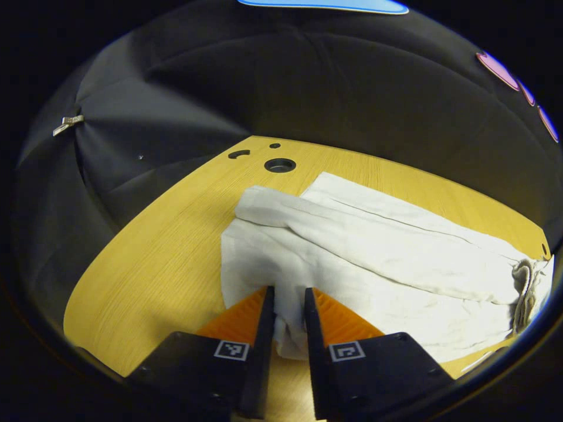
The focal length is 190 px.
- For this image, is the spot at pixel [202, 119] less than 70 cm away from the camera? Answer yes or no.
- yes
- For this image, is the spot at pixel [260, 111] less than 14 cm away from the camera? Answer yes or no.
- no
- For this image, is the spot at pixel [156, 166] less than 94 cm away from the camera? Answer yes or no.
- yes
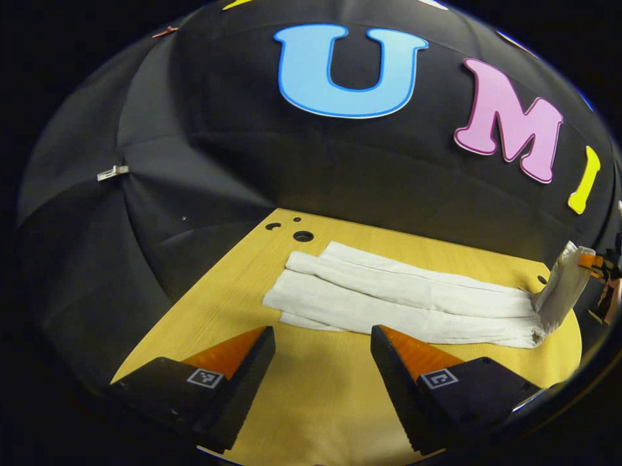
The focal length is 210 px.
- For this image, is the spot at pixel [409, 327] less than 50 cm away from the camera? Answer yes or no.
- yes
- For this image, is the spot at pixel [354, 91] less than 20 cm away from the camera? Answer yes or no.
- no
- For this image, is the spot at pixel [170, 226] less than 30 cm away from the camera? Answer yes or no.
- no
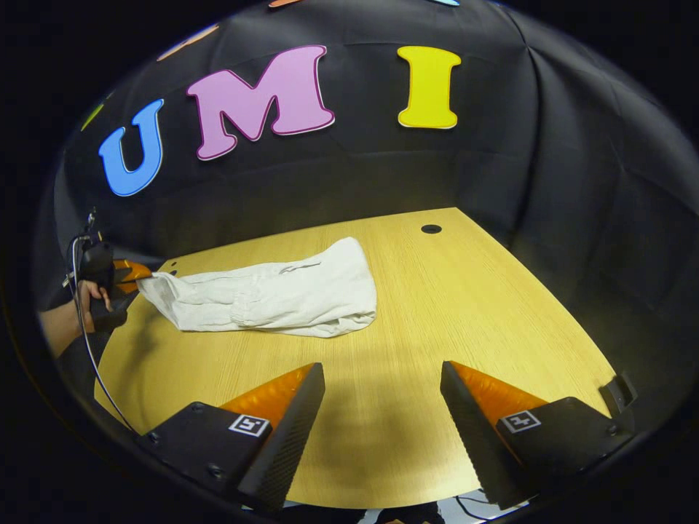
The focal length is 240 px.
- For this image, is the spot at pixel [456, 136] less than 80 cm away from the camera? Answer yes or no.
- yes
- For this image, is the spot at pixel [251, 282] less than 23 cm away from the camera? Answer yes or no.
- no
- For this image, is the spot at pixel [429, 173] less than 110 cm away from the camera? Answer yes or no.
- yes
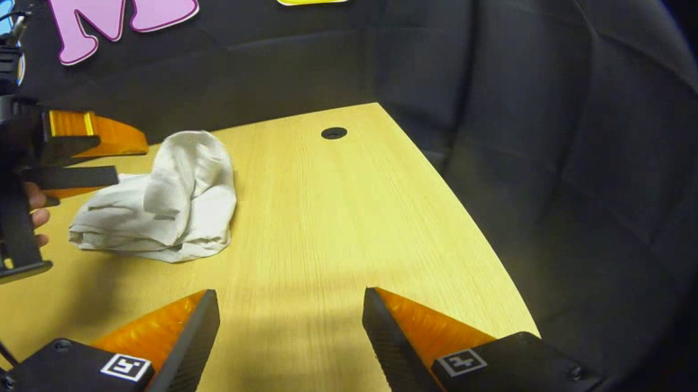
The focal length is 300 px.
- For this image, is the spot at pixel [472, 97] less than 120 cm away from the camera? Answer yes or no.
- yes
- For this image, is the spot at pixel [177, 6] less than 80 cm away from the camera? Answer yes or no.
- yes
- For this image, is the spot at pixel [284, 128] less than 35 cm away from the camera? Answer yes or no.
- no
